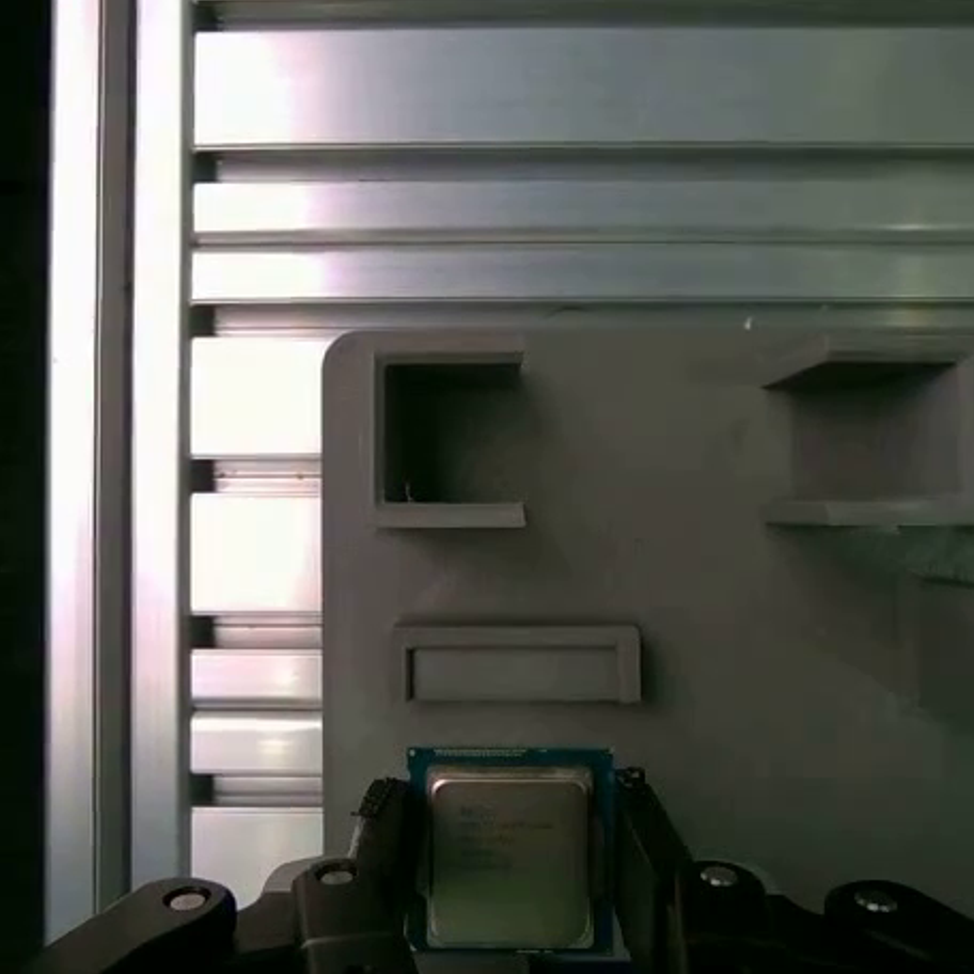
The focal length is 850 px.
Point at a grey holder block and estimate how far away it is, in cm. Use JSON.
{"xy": [885, 415], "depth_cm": 19.6}
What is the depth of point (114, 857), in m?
0.22
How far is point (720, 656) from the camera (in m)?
0.21
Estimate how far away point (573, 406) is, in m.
0.21
